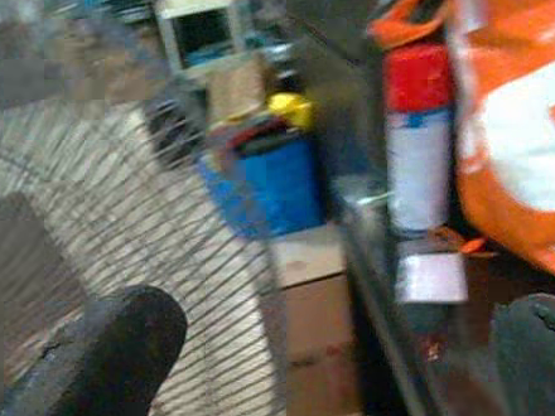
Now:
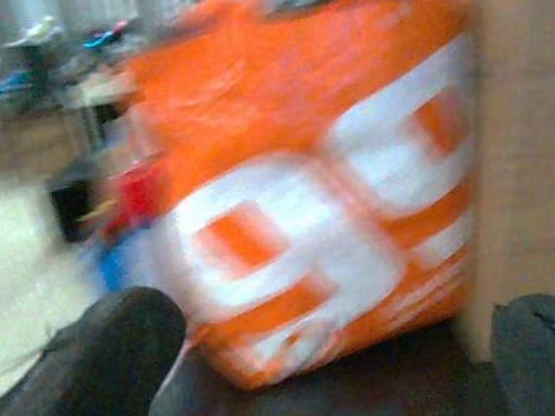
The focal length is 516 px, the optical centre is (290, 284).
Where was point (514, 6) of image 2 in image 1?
out of view
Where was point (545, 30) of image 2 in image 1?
out of view
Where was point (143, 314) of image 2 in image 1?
on the gripper
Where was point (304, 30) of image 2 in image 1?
out of view
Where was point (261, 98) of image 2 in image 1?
out of view
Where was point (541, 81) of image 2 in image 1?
out of view
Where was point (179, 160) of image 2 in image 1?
[532, 27]
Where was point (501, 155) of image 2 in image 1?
out of view
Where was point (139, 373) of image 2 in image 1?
on the gripper
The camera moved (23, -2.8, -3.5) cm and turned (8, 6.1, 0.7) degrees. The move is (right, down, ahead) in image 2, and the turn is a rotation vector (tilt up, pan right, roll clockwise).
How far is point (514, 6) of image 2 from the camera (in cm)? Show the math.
Match in image 1: out of view, so can't triangulate
Depth by eye ≈ 39.4 cm
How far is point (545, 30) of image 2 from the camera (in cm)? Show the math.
Match in image 1: out of view, so can't triangulate
Depth by eye ≈ 38.3 cm
